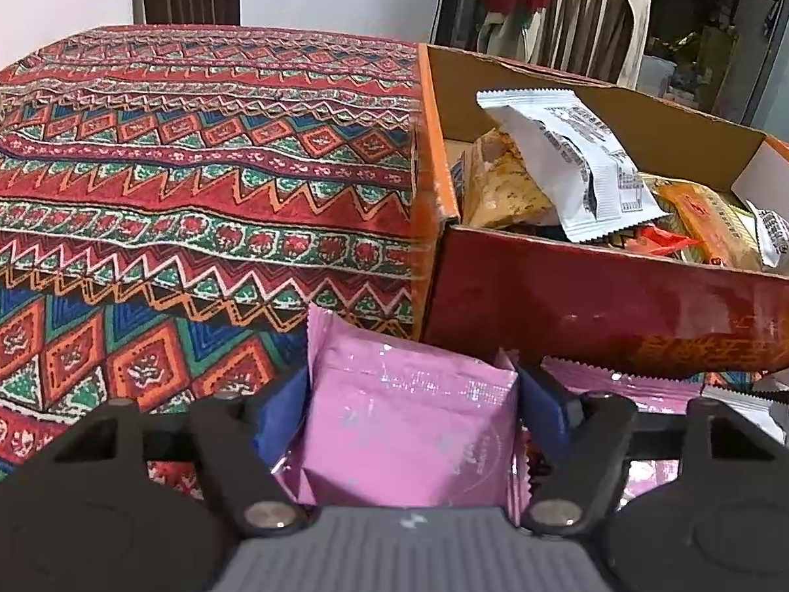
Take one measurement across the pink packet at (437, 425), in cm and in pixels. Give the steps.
Real size ≈ 5.5 cm
Edges: (310, 404), (516, 439)
Apparent size = √((516 - 310)² + (439 - 404)²) = 209 px
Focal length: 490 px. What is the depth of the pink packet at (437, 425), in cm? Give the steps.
Distance from the camera = focal length · real size / apparent size = 490 · 5.5 / 209 = 12.9 cm
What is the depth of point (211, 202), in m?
0.25
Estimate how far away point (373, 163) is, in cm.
31.5
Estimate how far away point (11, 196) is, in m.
0.23
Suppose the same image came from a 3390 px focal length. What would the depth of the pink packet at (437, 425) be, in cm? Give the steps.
Distance from the camera = focal length · real size / apparent size = 3390 · 5.5 / 209 = 89.2 cm
